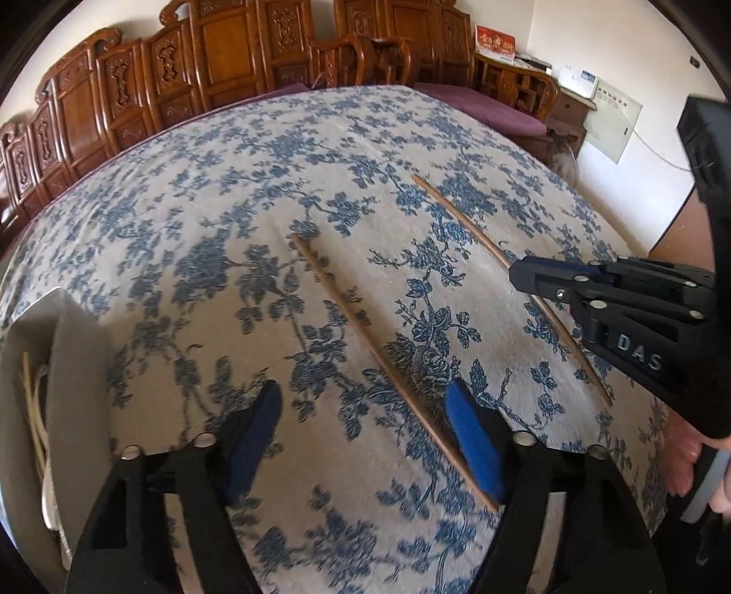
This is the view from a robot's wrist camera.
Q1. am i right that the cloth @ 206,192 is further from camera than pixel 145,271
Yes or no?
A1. Yes.

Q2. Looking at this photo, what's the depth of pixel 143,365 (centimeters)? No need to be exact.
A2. Its depth is about 14 centimeters.

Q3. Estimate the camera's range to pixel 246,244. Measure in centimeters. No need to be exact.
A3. It's 19 centimeters away.

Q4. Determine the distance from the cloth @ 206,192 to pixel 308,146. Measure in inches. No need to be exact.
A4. roughly 5 inches

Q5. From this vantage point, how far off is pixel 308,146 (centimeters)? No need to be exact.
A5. It's roughly 28 centimeters from the lens.

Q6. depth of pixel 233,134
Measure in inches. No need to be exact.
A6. That's 13 inches.

